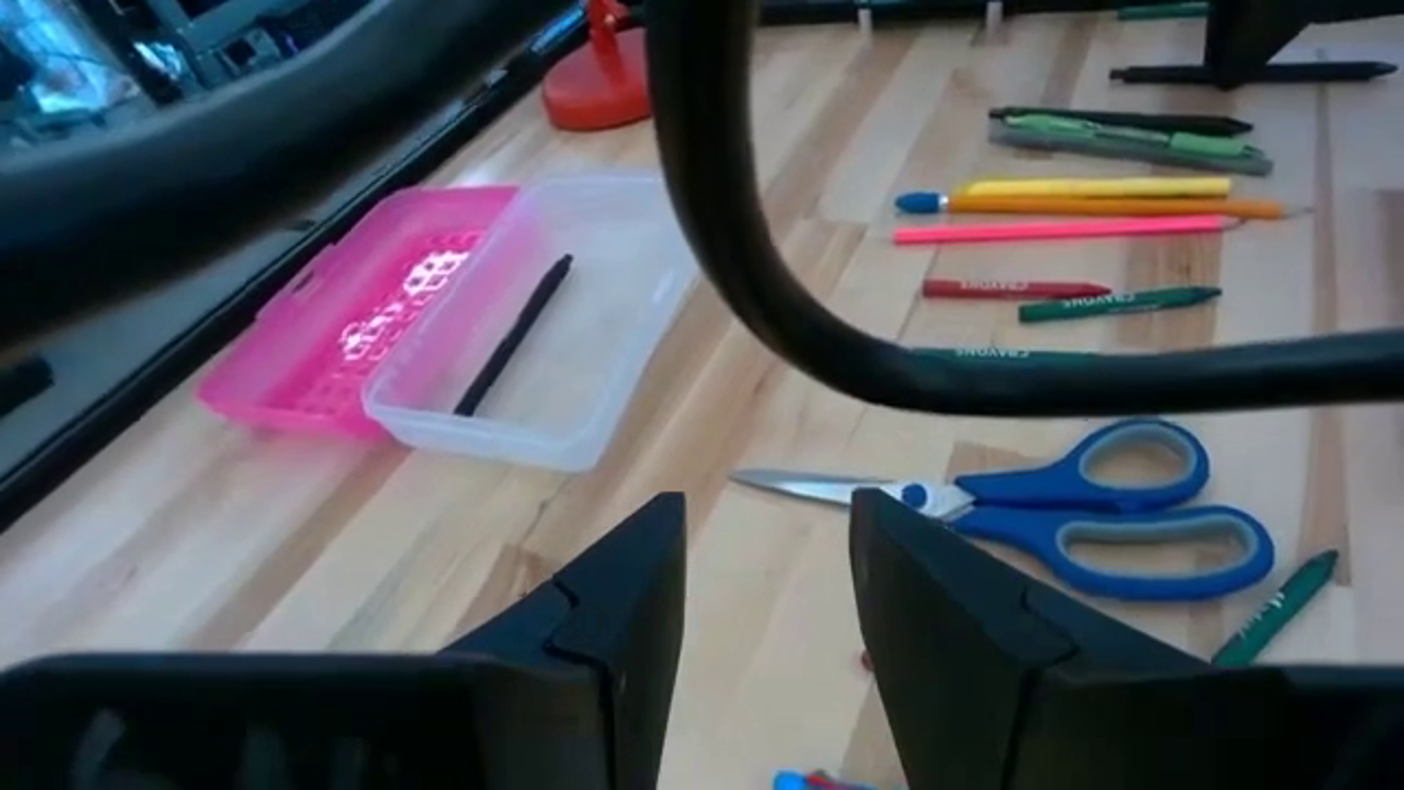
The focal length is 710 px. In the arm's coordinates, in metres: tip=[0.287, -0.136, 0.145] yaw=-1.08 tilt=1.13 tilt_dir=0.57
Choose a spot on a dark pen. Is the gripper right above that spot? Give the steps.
Dark pen: pixel (510, 336)
Going straight down, the gripper lands: below the image
Offset right in the image ≈ -0.153 m
Offset up in the image ≈ 0.248 m
Image right, in the arm's axes = (cos(yaw), sin(yaw)) = (cos(-1.08), sin(-1.08)) = (0.471, -0.882)
Image up, in the arm's axes = (-sin(yaw), cos(yaw)) = (0.882, 0.471)
Move = offset right · image right + offset up · image up = -0.153 · (0.471, -0.882) + 0.248 · (0.882, 0.471) = (0.147, 0.252) m
New position = tip + move = (0.287, -0.136) + (0.147, 0.252) = (0.434, 0.116) m
Distance to move = √(0.147² + 0.252²) = 0.292 m
Lined up (within 0.02 m)? 0.292 ≥ 0.02, so no
